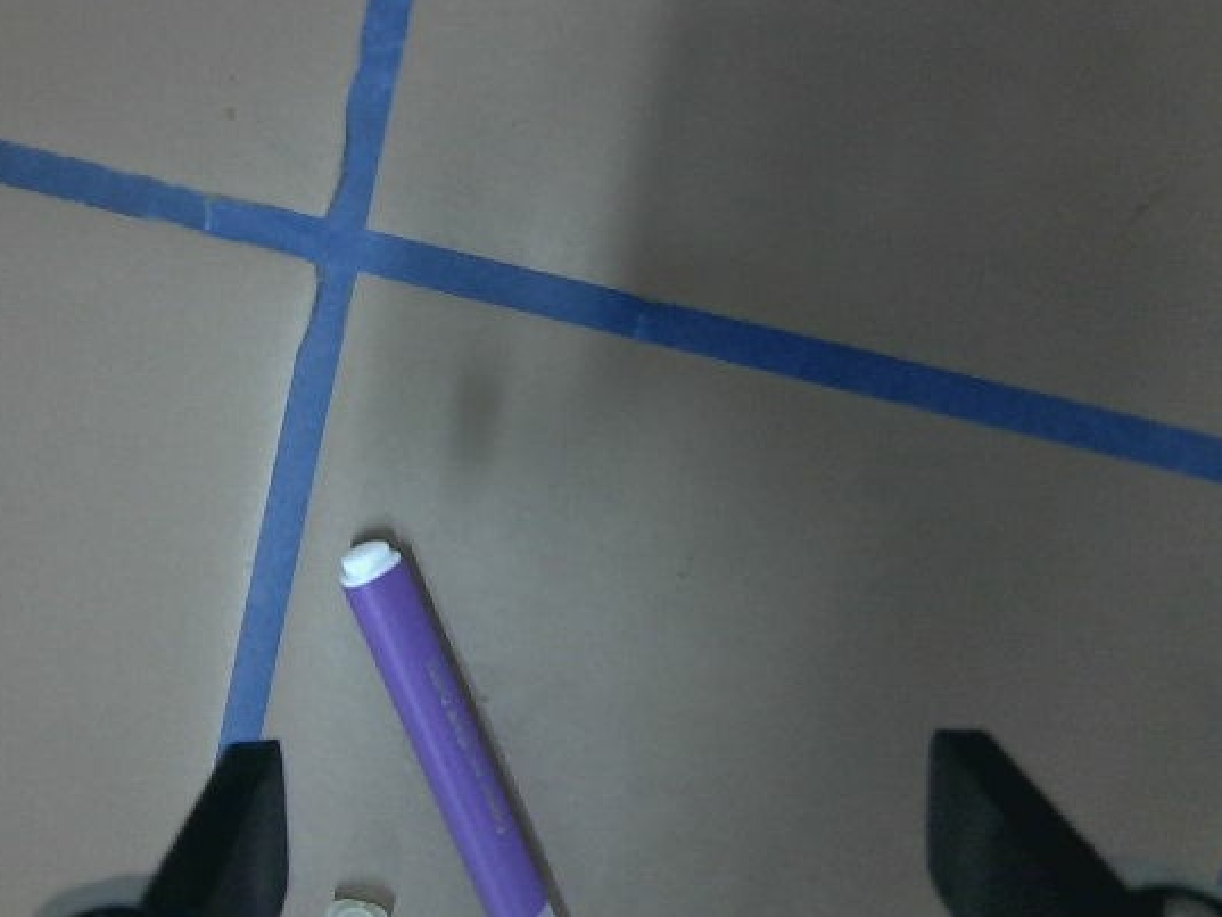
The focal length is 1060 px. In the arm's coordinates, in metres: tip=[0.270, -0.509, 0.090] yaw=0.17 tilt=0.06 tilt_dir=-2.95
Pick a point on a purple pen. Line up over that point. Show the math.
Purple pen: at (383, 592)
Spot straight below the gripper: (597, 576)
Error right in the picture ≈ -0.050 m
Error up in the picture ≈ -0.001 m
Picture right, in the arm's axes = (cos(yaw), sin(yaw)) = (cos(0.17), sin(0.17)) = (0.986, 0.169)
Picture up, in the arm's axes = (-sin(yaw), cos(yaw)) = (-0.169, 0.986)
Move = error right × picture right + error up × picture up = -0.050 × (0.986, 0.169) + (-0.001) × (-0.169, 0.986) = (-0.049, -0.009) m
Goal = tip + move = (0.270, -0.509) + (-0.049, -0.009) = (0.221, -0.518) m
Distance to move = √((-0.049)² + (-0.009)²) = 0.050 m
Lined up already (within 0.02 m)? 0.050 ≥ 0.02, so no
